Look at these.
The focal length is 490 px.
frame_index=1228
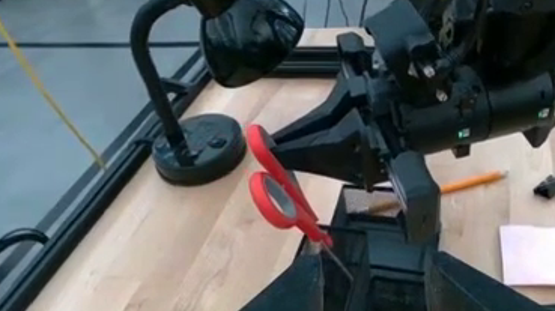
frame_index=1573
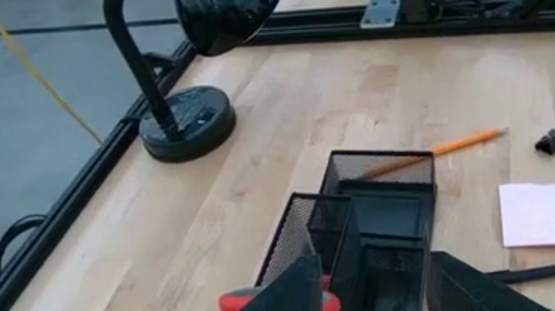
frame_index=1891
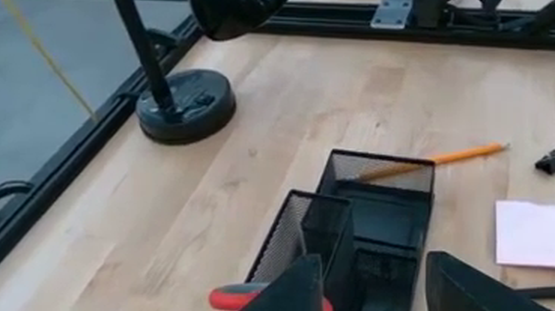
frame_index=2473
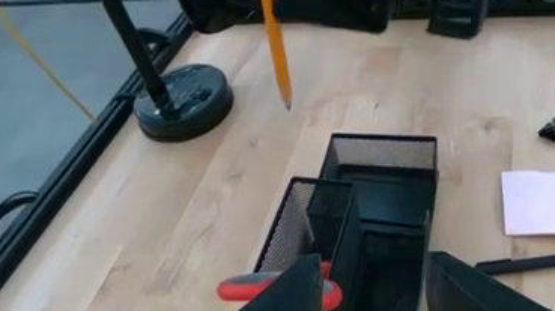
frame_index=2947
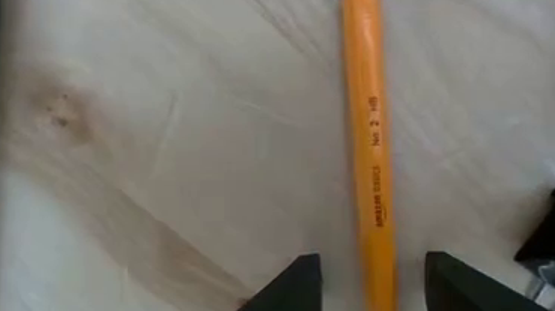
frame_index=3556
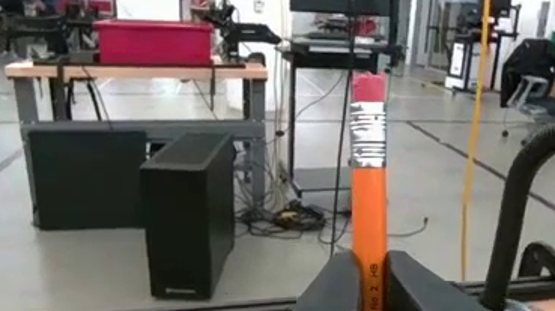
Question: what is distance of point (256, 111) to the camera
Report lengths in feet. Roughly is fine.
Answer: 9 feet

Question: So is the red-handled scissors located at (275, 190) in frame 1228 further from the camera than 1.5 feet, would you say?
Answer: no

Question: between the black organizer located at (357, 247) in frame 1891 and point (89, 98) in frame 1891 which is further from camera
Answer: point (89, 98) in frame 1891

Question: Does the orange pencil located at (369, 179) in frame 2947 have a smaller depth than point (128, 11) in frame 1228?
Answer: yes

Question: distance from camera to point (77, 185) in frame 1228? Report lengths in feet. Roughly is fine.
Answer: 7 feet

